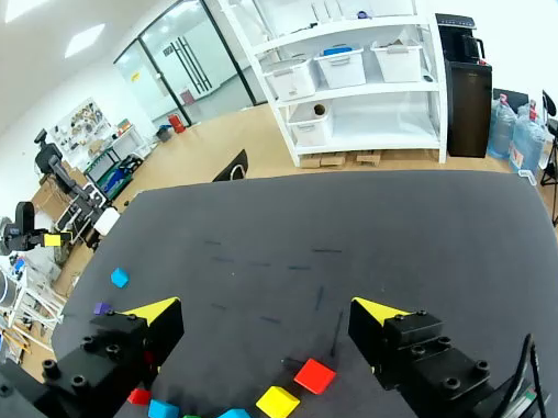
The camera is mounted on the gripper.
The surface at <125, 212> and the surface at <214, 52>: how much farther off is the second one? The surface at <214, 52> is farther from the camera than the surface at <125, 212> by 229.1 cm.
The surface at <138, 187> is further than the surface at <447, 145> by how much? The surface at <138, 187> is more remote from the camera than the surface at <447, 145> by 176.1 cm.
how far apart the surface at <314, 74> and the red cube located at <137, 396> distance from the surface at <314, 74> to the red cube located at <137, 396> is roughly 160.1 cm
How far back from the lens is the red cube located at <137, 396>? The distance between the lens and the red cube located at <137, 396> is 21.0 cm.
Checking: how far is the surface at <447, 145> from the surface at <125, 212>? The segment joining the surface at <447, 145> and the surface at <125, 212> has a length of 193.2 cm.
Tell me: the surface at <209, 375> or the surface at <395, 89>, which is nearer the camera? Of the surface at <209, 375> and the surface at <395, 89>, the shallower in depth is the surface at <209, 375>.
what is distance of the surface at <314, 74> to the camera Looking through the camera, the surface at <314, 74> is about 126.4 cm away.
